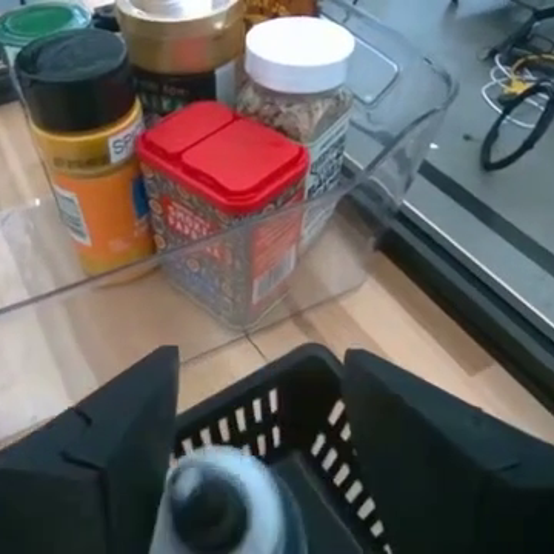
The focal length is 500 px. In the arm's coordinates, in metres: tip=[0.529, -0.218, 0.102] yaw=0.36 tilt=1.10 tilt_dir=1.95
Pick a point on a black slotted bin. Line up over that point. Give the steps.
Black slotted bin: at (266, 417)
Going straight down, the gripper lands at: (262, 519)
Error right in the image ≈ 0.002 m
Error up in the image ≈ 0.026 m
Image right, in the arm's axes = (cos(yaw), sin(yaw)) = (cos(0.36), sin(0.36)) = (0.936, 0.352)
Image up, in the arm's axes = (-sin(yaw), cos(yaw)) = (-0.352, 0.936)
Move = error right · image right + error up · image up = 0.002 · (0.936, 0.352) + 0.026 · (-0.352, 0.936) = (-0.007, 0.025) m
Target = tip + move = (0.529, -0.218) + (-0.007, 0.025) = (0.522, -0.193) m
Length of the move = √((-0.007)² + 0.025²) = 0.026 m
Already lined up (within 0.02 m)? 0.026 ≥ 0.02, so no
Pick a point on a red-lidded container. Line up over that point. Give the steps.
Red-lidded container: at (228, 200)
Going straight down, the gripper lands at: (262, 519)
Error right in the image ≈ -0.010 m
Error up in the image ≈ 0.087 m
Image right, in the arm's axes = (cos(yaw), sin(yaw)) = (cos(0.36), sin(0.36)) = (0.936, 0.352)
Image up, in the arm's axes = (-sin(yaw), cos(yaw)) = (-0.352, 0.936)
Move = error right · image right + error up · image up = -0.010 · (0.936, 0.352) + 0.087 · (-0.352, 0.936) = (-0.040, 0.078) m
Target = tip + move = (0.529, -0.218) + (-0.040, 0.078) = (0.489, -0.140) m
Length of the move = √((-0.040)² + 0.078²) = 0.088 m
Already lined up (within 0.02 m)? 0.088 ≥ 0.02, so no
